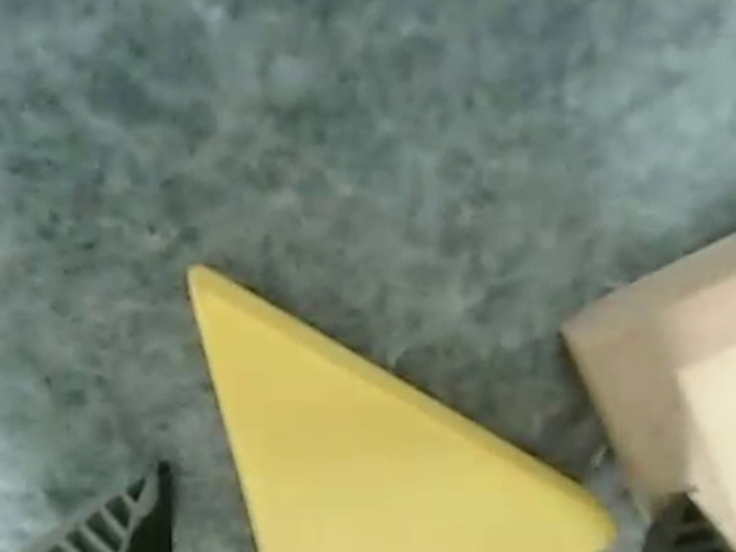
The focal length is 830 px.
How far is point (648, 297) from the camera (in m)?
0.109
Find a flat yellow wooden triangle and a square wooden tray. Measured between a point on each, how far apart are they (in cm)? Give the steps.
Flat yellow wooden triangle: at (385, 521), depth: about 11.9 cm
Square wooden tray: at (718, 328), depth: about 10.7 cm
Gap across the image: about 4.9 cm
Depth gap = 11.9 - 10.7 = 1.2 cm
Total distance = sqrt(gap across the image^2 + depth gap^2) = sqrt(4.9^2 + 1.2^2) = 5.0 cm
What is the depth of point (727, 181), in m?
0.108
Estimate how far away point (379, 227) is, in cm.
11.1
